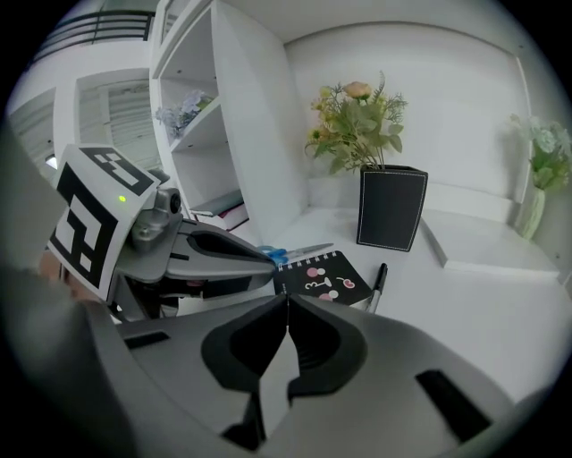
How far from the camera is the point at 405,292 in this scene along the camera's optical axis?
4.62 inches

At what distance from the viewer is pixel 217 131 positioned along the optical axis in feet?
0.83

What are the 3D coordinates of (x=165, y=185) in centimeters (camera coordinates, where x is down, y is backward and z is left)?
(-23.5, -56.2, 66.6)

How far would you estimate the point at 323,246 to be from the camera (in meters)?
0.22

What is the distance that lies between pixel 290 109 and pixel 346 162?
0.20 meters

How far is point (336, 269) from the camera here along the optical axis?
0.523 feet

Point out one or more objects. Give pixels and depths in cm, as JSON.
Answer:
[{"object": "notebook", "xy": [323, 278], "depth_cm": 15.2}, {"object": "white shelf wall", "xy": [250, 161], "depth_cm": 19.5}]

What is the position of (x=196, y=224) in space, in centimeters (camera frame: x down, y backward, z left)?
(-0.5, -13.1, 10.1)

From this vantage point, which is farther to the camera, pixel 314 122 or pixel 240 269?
pixel 314 122

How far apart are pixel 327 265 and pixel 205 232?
0.487ft

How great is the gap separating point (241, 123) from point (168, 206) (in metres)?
0.16

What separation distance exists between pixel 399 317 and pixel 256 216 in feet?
0.77

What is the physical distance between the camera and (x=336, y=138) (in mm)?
211

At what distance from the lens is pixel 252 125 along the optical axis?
18.3 centimetres

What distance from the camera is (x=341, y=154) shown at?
202mm

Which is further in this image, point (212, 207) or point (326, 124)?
point (212, 207)

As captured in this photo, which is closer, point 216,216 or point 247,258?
point 247,258

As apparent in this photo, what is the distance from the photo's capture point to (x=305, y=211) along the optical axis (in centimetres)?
37.3
